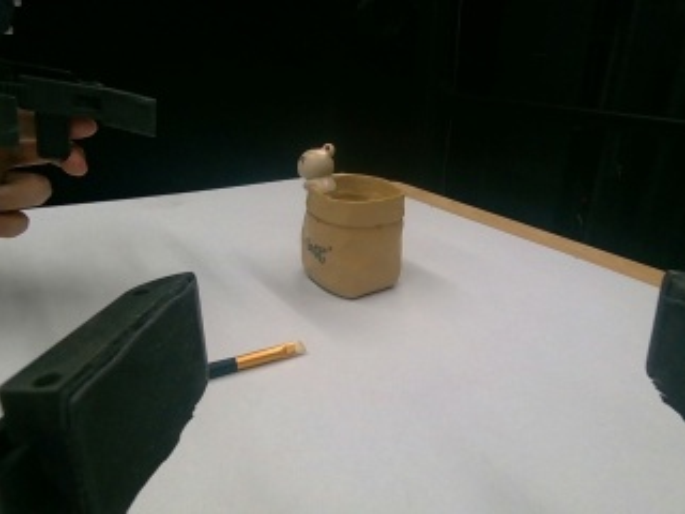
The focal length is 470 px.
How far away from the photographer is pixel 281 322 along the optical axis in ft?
1.049

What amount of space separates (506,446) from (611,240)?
1600 mm

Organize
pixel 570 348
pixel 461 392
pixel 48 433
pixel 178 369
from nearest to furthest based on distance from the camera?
1. pixel 48 433
2. pixel 178 369
3. pixel 461 392
4. pixel 570 348

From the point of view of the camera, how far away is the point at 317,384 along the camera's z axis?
0.853ft

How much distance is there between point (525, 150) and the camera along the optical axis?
1483 mm

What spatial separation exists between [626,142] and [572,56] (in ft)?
1.076

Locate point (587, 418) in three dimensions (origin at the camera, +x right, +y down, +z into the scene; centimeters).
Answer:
(12.9, 8.5, 23.4)

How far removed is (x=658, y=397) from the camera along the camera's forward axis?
0.821ft

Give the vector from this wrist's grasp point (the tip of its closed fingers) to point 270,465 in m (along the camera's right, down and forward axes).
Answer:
(-0.050, 0.086, 0.097)

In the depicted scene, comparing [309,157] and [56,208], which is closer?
[309,157]

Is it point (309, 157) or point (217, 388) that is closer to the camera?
point (217, 388)

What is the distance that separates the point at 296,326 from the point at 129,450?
0.253 m

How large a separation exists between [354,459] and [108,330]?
0.562 feet

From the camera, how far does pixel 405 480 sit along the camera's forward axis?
7.86 inches

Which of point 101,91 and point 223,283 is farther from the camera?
point 223,283

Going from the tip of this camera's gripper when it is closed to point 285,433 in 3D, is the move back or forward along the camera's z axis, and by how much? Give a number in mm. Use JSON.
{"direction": "forward", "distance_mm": 115}

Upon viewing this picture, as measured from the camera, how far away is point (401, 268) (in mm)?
405

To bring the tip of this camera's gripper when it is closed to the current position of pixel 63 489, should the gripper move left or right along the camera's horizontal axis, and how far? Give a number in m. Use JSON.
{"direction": "left", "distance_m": 0.050}

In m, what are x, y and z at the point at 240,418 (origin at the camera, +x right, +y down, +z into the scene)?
(-0.050, 0.080, 0.235)

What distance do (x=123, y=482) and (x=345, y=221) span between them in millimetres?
273

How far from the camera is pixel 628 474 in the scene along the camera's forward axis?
0.201 metres

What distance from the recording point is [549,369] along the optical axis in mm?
274

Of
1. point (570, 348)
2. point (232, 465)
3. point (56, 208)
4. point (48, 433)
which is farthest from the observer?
point (56, 208)

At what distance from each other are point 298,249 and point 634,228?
151.8 cm

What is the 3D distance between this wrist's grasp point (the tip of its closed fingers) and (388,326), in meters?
0.211

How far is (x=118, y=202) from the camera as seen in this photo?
54.4 centimetres

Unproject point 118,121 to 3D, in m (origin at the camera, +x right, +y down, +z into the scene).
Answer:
(-0.146, -0.089, 0.317)
